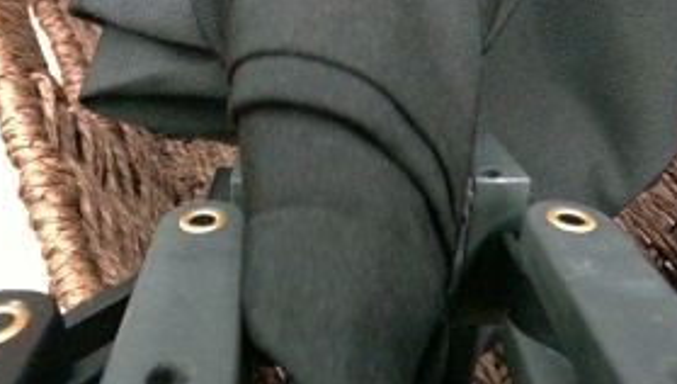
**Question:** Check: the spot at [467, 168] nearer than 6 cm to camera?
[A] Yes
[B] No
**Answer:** [B]

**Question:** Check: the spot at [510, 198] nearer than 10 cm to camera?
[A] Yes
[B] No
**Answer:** [A]

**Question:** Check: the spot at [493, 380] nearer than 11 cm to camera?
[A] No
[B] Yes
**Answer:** [A]

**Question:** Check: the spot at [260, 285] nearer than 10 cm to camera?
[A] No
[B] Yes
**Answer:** [B]

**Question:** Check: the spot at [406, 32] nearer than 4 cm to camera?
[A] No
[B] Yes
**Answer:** [A]

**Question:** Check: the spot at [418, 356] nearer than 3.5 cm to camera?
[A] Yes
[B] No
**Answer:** [B]

